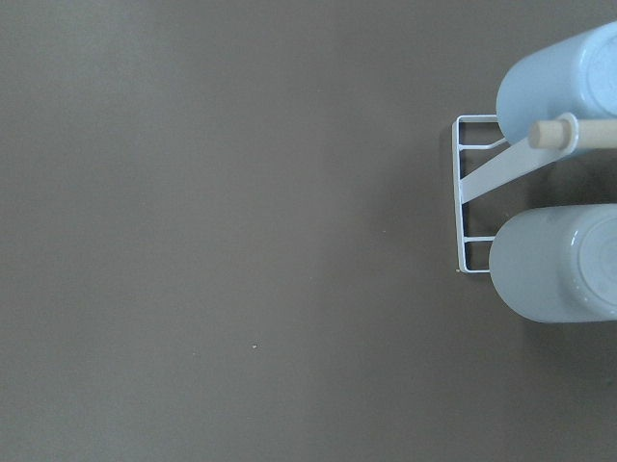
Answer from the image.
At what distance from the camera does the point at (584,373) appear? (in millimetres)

approximately 364 mm

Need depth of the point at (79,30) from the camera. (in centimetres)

approximately 40.6 cm

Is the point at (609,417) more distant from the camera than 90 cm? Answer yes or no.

no

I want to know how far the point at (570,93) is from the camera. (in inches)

approximately 9.3 in

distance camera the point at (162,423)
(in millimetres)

approximately 372 mm

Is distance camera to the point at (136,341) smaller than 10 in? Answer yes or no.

no

